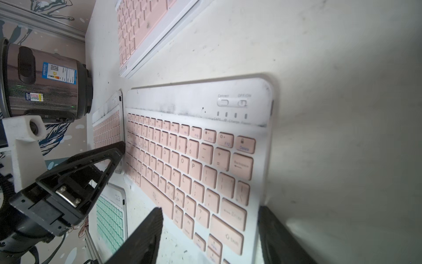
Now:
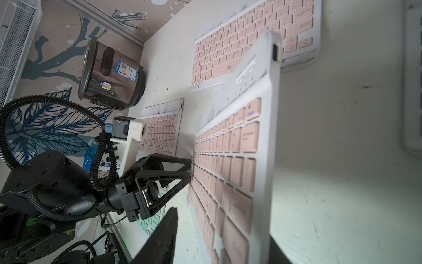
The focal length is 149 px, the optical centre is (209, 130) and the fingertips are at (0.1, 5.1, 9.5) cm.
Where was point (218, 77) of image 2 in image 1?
[141, 45]
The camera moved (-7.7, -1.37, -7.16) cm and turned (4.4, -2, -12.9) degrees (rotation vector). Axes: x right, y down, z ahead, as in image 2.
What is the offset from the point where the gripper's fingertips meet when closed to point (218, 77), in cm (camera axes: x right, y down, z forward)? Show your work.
Same point in image 1: (141, 45)
Lens distortion: small
With the camera's turn undone = (141, 45) rotated by (-4.4, 2, 12.9) degrees = (168, 49)
Parallax in x = 168 - 218 = -50 px
Pixels from centre = 168 - 209 = -41 px
Depth = (focal length * move right - pixels from centre * move ahead) / parallax = (149 * (-7.7) - (-41) * (-7.16)) / (-50) = (-1147.3 - 293.56) / (-50) = -1440.86 / (-50) = 28.8 cm
Right of the camera: about 1.7 cm
Down from the camera: about -9.6 cm
From the fingertips = (right, down, depth) - fingertips = (1.7, -9.6, 28.8) - (0.1, 5.1, 9.5) = (1.6, -14.7, 19.3) cm
Between the fingers? no
